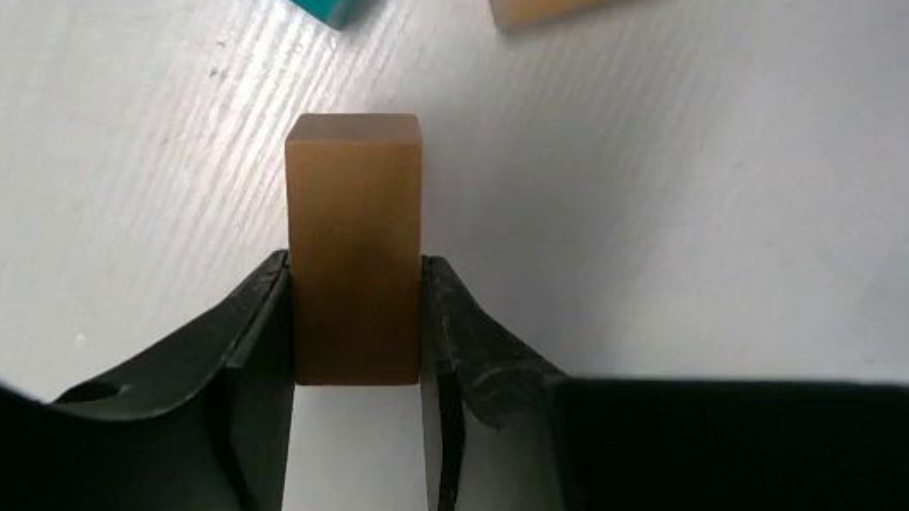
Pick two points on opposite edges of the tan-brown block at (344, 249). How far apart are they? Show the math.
Physical size ≈ 2.3 cm
Edges: (290, 249), (419, 249)
Size in pixels = 419 - 290 = 129 px
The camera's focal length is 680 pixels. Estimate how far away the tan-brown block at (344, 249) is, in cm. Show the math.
Depth = focal length · physical size / size in pixels = 680 · 2.3 / 129 = 12.1 cm
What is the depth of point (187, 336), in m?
0.091
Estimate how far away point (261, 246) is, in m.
0.199
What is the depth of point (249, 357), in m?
0.089
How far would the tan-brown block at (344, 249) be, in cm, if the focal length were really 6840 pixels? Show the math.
Depth = focal length · physical size / size in pixels = 6840 · 2.3 / 129 = 122.0 cm
